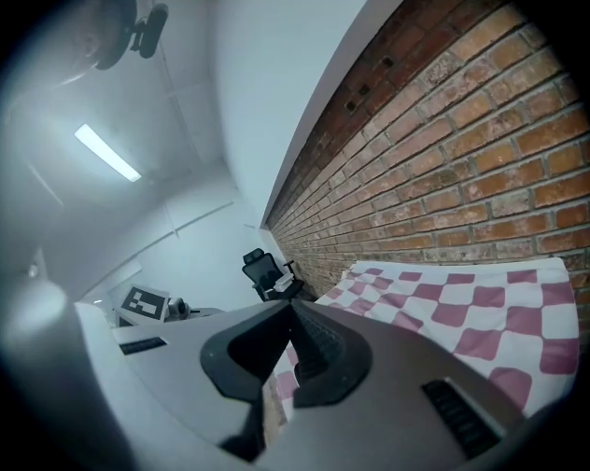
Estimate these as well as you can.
Query: What's the depth to the point at (324,231)?
Result: Approx. 95 centimetres.
Query: In the actual world, the point at (218,293) is how far from the point at (360,237)?
Result: Approx. 262 centimetres.
Query: Which is closer to the camera if you compare the point at (249,163) and the point at (194,196)?
Result: The point at (249,163).
